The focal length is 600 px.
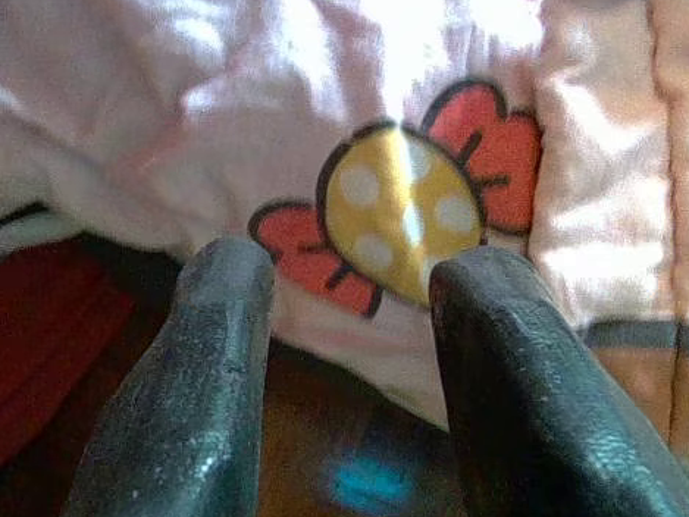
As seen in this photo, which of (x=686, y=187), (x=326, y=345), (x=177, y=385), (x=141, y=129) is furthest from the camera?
(x=326, y=345)

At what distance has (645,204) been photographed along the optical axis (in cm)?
18.8

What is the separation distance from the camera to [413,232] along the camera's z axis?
0.208m

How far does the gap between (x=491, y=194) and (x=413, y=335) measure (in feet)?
0.202

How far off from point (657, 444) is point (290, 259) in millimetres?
174

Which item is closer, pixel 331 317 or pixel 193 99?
pixel 193 99

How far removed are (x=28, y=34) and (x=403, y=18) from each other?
0.136m

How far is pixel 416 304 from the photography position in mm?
219

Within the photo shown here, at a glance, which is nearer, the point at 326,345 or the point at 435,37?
the point at 435,37

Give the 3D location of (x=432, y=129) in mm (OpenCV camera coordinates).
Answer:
(30, -44, 201)

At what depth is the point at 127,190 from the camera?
234mm

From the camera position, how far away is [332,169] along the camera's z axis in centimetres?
20.6

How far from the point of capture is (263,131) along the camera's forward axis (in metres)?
0.203

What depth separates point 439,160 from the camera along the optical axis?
203 mm

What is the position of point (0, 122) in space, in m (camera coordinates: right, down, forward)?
(-0.136, -0.054, 0.223)

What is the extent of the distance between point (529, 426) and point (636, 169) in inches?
5.92

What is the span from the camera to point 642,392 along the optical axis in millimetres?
196

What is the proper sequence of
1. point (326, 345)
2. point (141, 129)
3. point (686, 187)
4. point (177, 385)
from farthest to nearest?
point (326, 345) → point (141, 129) → point (686, 187) → point (177, 385)

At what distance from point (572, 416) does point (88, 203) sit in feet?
0.757

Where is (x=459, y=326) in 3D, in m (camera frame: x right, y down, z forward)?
(0.016, 0.010, 0.087)

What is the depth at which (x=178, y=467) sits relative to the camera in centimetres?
5.4

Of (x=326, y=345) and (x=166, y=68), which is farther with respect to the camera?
(x=326, y=345)

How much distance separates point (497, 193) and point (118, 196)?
14.9 cm
